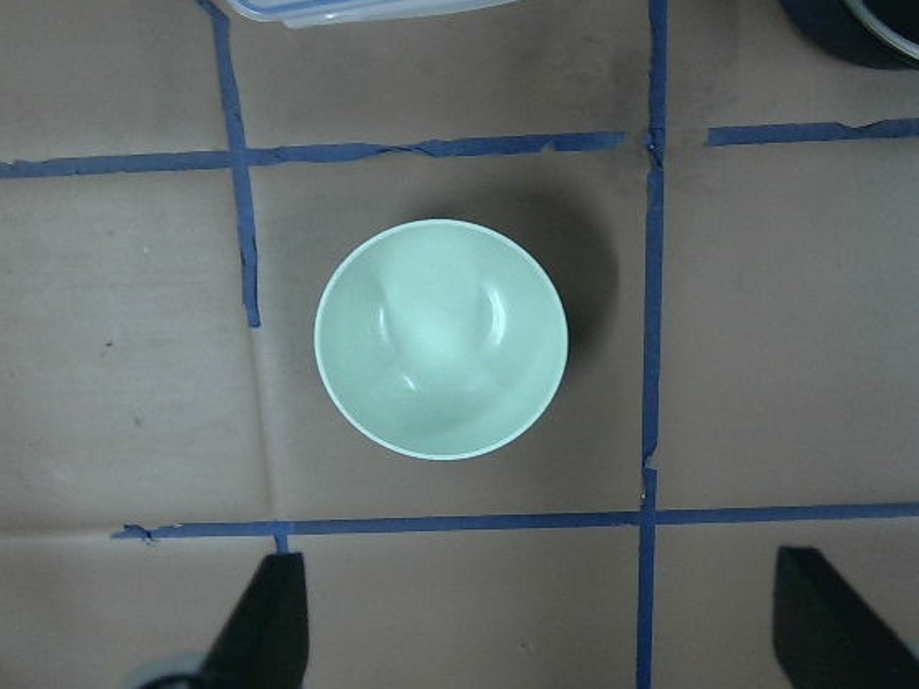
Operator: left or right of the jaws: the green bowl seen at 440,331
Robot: Going by the photo, left.
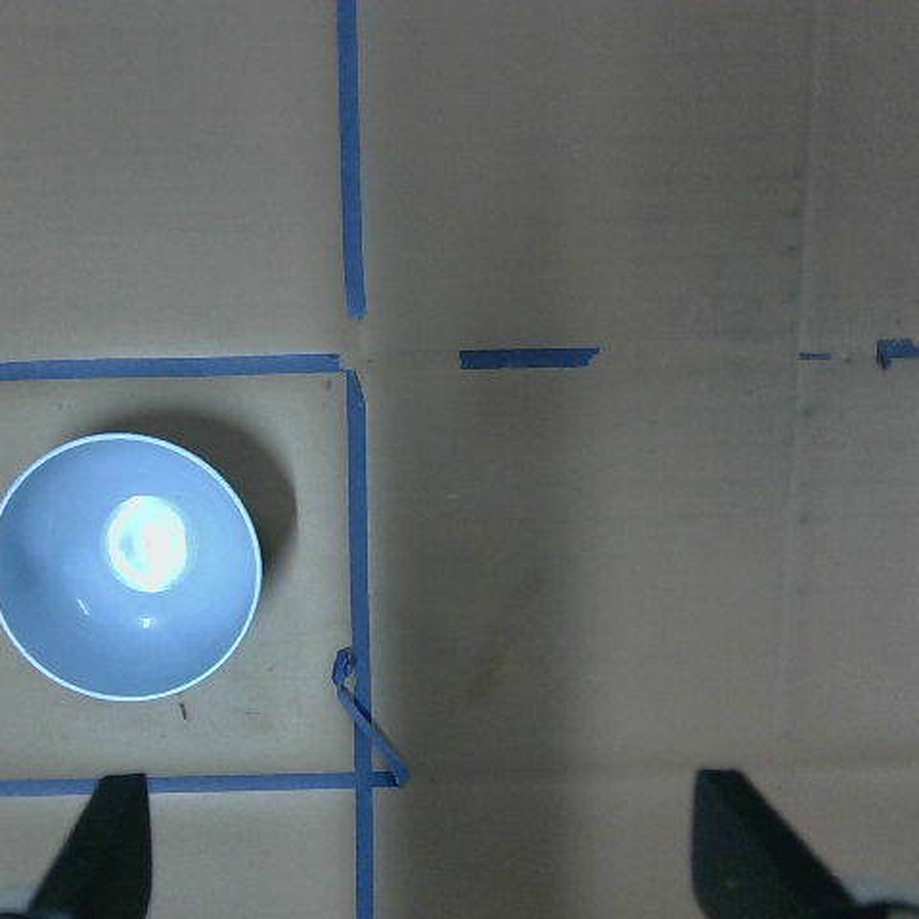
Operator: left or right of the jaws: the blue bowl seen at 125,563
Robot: Going by the photo, left.
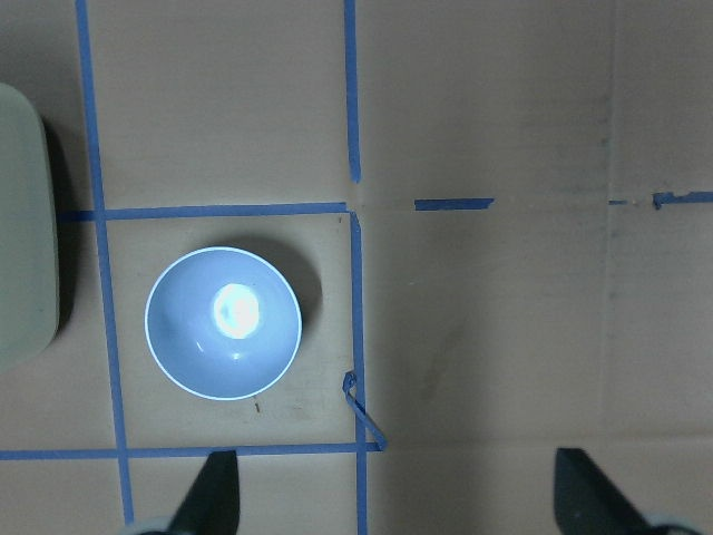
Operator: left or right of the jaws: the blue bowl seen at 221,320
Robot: Going by the photo, left.
